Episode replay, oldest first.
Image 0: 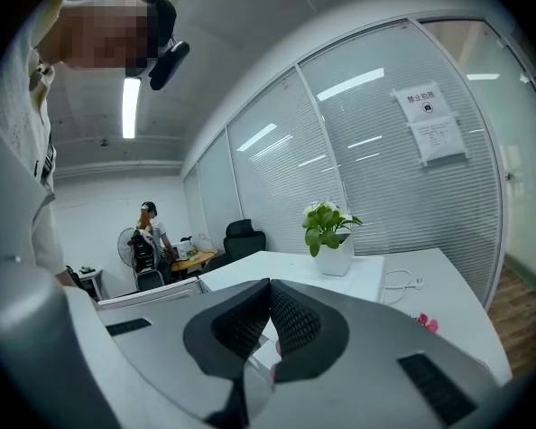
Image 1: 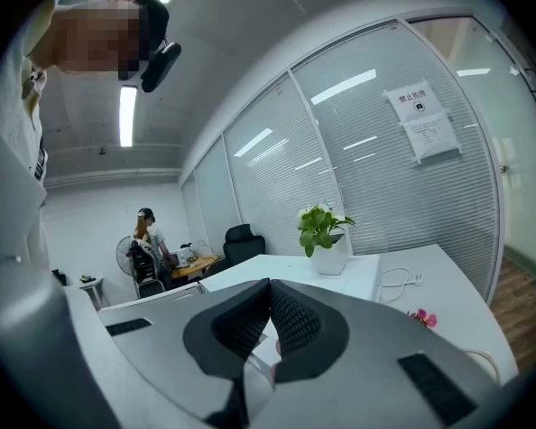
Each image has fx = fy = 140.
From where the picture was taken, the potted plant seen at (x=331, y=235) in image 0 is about 0.21 metres away.
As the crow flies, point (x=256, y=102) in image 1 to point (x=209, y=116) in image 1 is 1.15 metres.
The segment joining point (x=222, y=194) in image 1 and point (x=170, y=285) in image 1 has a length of 1.37 metres.
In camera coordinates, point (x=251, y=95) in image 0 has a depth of 1.25 metres.
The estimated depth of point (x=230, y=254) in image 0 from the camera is 1.53 metres.
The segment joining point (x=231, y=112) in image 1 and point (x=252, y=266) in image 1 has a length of 1.88 metres.
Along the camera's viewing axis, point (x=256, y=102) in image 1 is 1.23 metres out.
